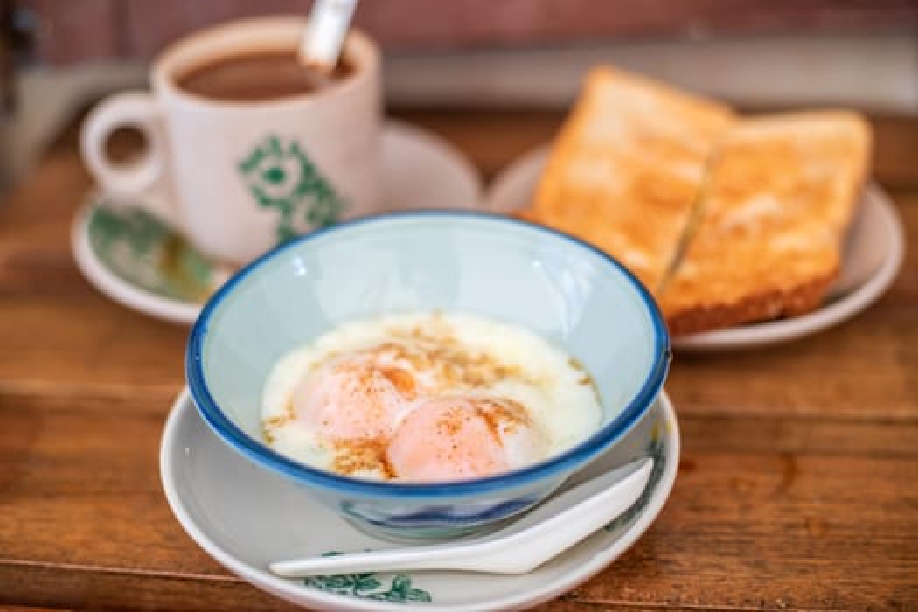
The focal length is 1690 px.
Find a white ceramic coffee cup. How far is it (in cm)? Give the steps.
Location: (245, 144)
Endpoints: (84, 158), (378, 137)
Size in pixels = √((378 - 84)² + (158 - 137)²) = 295 px
Physical size ≈ 10.2 cm
Depth = focal length × physical size / size in pixels = 1690 × 10.2 / 295 = 58.4 cm
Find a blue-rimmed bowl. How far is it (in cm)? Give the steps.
Location: (427, 282)
Endpoints: (186, 355), (665, 334)
Size in pixels = √((665 - 186)² + (355 - 334)²) = 479 px
Physical size ≈ 14.1 cm
Depth = focal length × physical size / size in pixels = 1690 × 14.1 / 479 = 49.7 cm
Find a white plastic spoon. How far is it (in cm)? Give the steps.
Location: (507, 539)
Endpoints: (277, 574), (640, 493)
Size in pixels = √((640 - 277)² + (574 - 493)²) = 372 px
Physical size ≈ 9.8 cm
Depth = focal length × physical size / size in pixels = 1690 × 9.8 / 372 = 44.5 cm
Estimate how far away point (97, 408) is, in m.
0.546
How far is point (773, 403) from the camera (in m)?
0.539
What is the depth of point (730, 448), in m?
0.520
